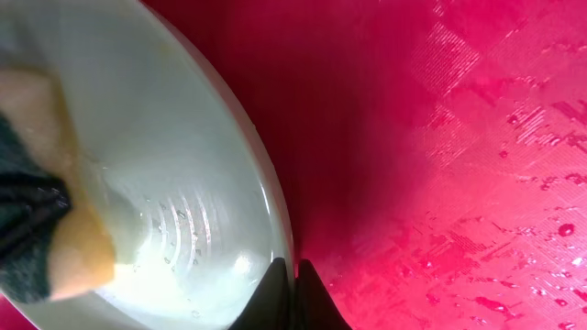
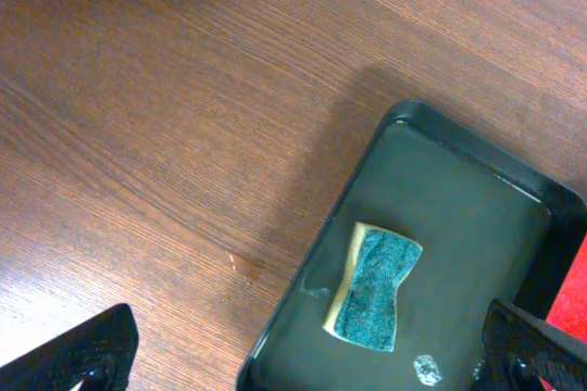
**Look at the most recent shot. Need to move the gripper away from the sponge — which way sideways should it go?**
left

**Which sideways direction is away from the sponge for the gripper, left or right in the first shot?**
right

